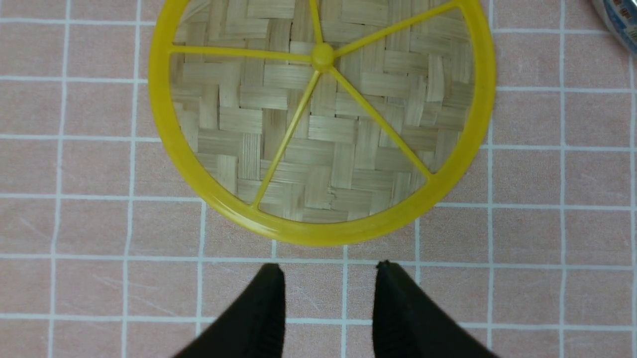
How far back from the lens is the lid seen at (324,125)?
269 mm.
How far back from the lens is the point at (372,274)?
294 mm.
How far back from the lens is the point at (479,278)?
295 mm.
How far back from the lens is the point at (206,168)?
277 mm.
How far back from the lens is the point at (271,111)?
269 mm.
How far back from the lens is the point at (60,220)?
292 mm.
